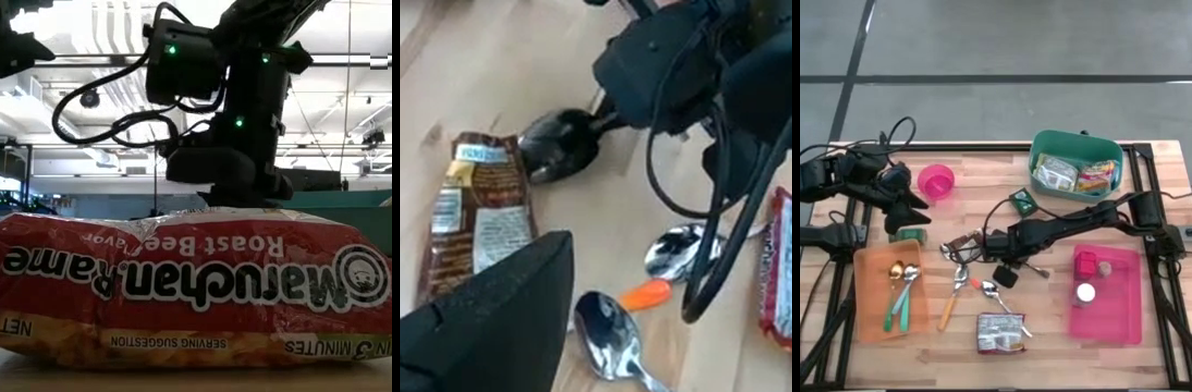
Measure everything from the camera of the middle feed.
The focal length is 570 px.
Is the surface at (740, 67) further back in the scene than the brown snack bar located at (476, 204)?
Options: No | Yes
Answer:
No
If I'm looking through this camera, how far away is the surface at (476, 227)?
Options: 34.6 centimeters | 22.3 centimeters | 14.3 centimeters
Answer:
34.6 centimeters
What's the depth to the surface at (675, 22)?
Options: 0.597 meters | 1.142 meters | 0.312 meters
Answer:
0.312 meters
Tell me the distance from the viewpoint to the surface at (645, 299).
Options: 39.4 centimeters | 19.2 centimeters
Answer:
39.4 centimeters
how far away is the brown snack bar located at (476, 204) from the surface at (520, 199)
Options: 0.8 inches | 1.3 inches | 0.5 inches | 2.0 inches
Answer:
1.3 inches
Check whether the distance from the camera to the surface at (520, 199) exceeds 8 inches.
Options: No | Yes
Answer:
Yes
